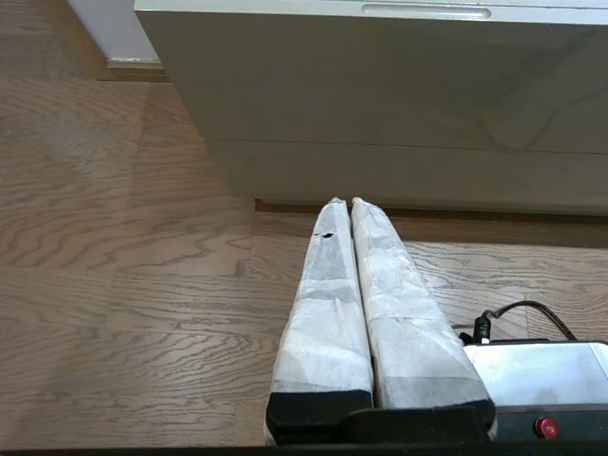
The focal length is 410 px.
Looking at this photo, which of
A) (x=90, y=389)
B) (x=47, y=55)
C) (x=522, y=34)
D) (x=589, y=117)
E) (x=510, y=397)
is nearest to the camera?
(x=522, y=34)

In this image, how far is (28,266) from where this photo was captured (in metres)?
0.95

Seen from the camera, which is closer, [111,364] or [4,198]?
[111,364]

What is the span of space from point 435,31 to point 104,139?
898 mm

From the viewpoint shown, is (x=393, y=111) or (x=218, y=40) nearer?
(x=218, y=40)

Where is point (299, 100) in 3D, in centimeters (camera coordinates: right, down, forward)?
(-0.5, -16.1, 52.7)

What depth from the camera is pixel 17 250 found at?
960mm

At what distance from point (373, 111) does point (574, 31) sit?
22.8 cm

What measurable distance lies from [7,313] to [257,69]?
0.84 metres

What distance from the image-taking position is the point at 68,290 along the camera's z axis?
36.55 inches

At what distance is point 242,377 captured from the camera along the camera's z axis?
865 mm

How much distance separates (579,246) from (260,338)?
75.4 cm

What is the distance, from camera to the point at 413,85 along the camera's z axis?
484mm

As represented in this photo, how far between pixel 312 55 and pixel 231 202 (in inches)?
22.99

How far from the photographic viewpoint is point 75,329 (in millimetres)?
902

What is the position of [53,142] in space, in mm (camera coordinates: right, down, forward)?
(-626, -212, 1044)

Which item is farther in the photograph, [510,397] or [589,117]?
[510,397]

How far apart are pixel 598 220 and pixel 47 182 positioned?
131.7cm

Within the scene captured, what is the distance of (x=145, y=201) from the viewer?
99.2cm

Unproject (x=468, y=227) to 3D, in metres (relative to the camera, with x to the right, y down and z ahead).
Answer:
(0.384, -0.001, 0.953)

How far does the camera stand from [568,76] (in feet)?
1.48

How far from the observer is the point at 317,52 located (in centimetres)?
44.0

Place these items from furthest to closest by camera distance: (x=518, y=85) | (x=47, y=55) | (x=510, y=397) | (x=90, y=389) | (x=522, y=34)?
1. (x=47, y=55)
2. (x=90, y=389)
3. (x=510, y=397)
4. (x=518, y=85)
5. (x=522, y=34)
